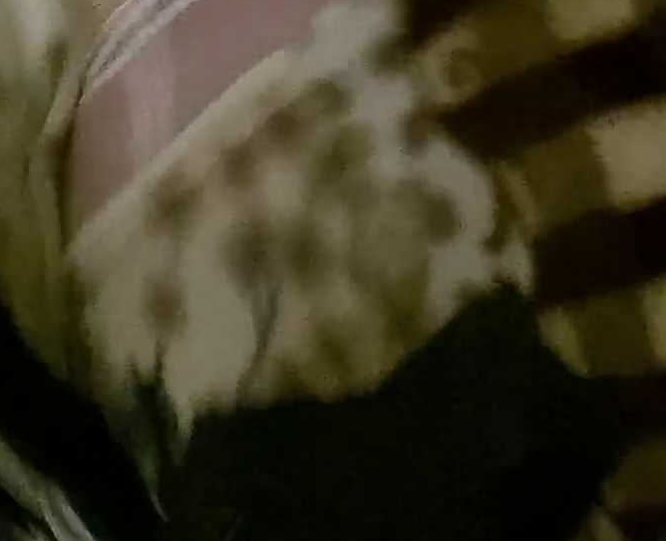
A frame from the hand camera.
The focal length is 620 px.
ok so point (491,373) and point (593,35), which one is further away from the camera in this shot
point (491,373)
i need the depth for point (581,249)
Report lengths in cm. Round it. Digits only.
9
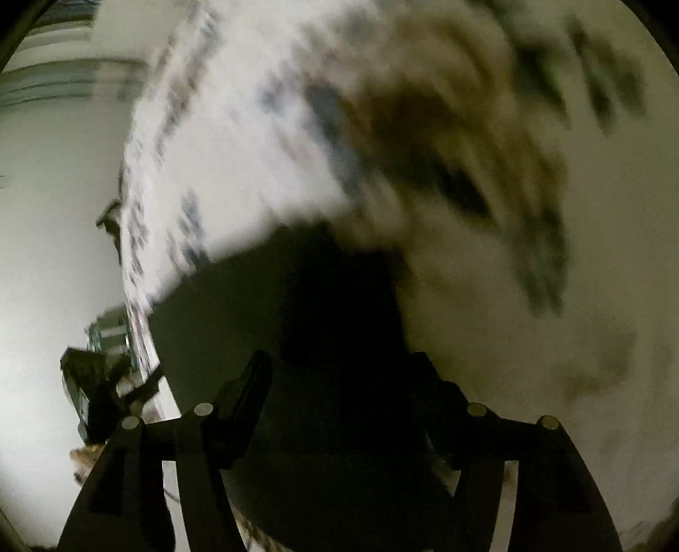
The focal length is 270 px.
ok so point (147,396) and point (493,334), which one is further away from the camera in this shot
point (147,396)
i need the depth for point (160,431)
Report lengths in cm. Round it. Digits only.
6
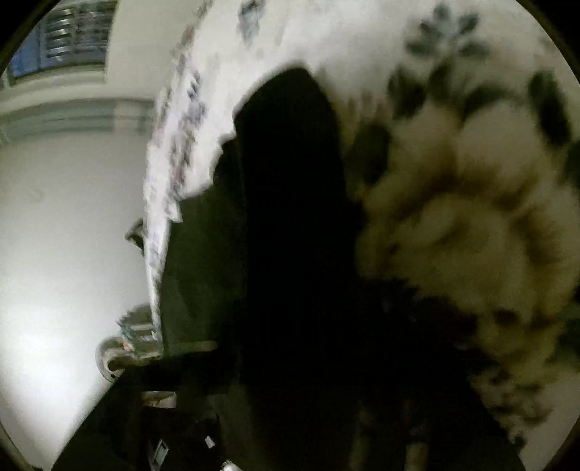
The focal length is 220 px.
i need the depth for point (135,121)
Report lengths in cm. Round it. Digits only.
136
